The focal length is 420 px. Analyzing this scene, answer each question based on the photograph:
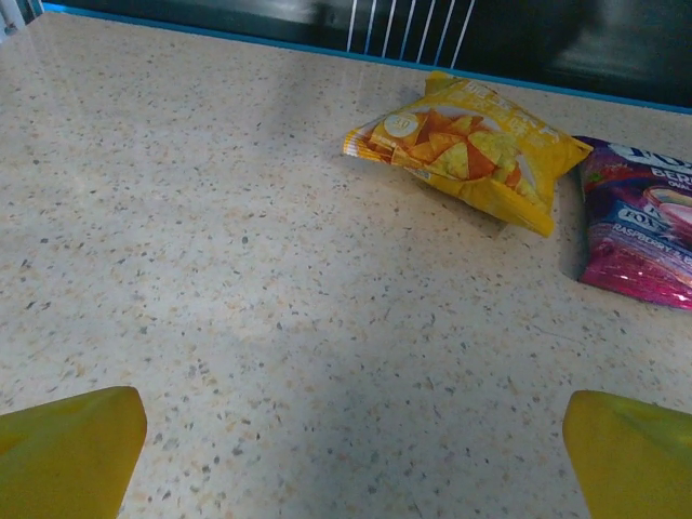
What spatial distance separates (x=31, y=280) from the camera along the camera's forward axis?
19.6 centimetres

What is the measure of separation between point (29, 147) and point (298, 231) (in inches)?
6.93

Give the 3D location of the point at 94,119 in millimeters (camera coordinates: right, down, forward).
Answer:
(-170, -94, 282)

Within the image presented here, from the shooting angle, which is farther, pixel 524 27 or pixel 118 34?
pixel 524 27

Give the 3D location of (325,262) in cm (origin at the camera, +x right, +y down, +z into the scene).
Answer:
(-1.1, 0.2, 22.9)

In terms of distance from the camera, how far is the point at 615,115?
15.65 inches

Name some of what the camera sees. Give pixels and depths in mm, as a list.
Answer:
- yellow packet [465, 151]: 246 mm

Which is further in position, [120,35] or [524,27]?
[524,27]

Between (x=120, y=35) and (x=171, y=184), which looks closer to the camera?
(x=171, y=184)

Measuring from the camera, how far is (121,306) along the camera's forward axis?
0.19 meters

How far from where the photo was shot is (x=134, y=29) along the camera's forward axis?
376mm

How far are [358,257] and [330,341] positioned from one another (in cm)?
5.5

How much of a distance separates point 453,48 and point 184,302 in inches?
14.36

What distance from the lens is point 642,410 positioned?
3.13 inches

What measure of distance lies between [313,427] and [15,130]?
264 mm

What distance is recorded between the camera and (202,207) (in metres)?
0.24

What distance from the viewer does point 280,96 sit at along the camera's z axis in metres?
0.34

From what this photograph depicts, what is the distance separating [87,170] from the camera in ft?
0.82
